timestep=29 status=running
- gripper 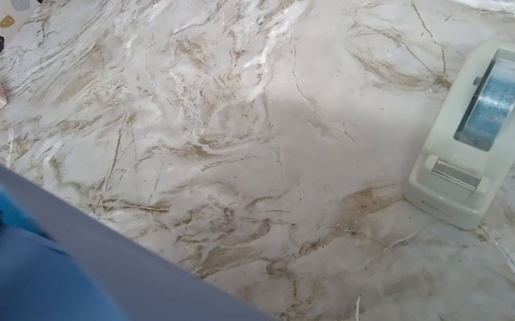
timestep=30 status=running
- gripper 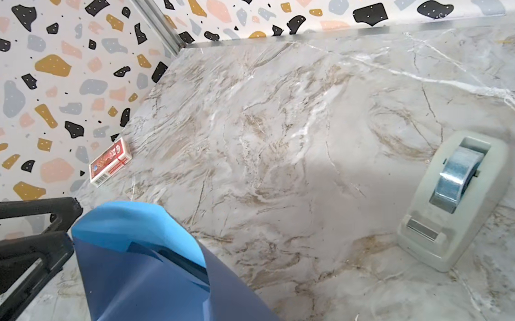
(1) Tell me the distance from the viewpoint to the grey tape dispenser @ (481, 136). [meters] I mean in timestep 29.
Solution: 0.190 meters
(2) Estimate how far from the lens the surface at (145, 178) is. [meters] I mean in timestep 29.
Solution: 0.311 meters
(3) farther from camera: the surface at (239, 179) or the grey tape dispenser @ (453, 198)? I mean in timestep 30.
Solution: the surface at (239, 179)
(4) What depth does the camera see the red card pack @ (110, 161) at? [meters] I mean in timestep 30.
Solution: 0.626 meters
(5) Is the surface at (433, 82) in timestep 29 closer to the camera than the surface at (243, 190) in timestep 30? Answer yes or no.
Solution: yes
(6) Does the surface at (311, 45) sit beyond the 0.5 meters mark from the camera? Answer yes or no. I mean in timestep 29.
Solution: no
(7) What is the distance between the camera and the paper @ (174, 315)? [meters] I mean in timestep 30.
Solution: 0.228 meters
